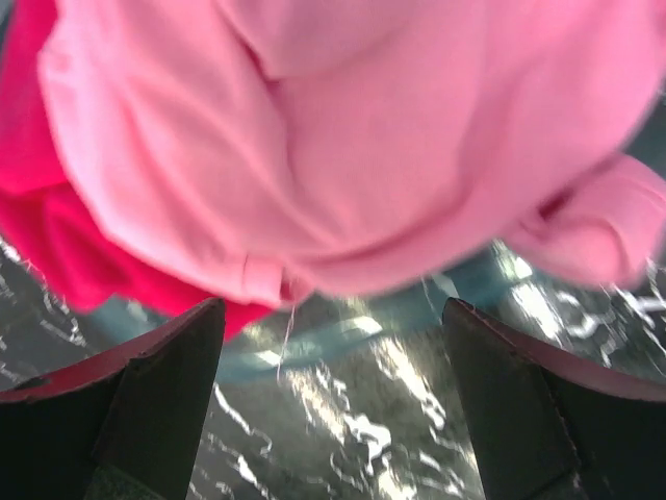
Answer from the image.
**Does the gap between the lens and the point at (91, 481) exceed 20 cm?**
no

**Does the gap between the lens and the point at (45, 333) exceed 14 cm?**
yes

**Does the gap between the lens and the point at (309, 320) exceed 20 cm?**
yes

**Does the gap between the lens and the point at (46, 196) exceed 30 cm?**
no

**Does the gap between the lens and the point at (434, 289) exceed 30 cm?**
no

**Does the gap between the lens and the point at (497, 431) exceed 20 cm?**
no

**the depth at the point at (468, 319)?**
about 12.2 cm

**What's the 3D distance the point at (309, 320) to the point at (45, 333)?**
about 23.4 cm

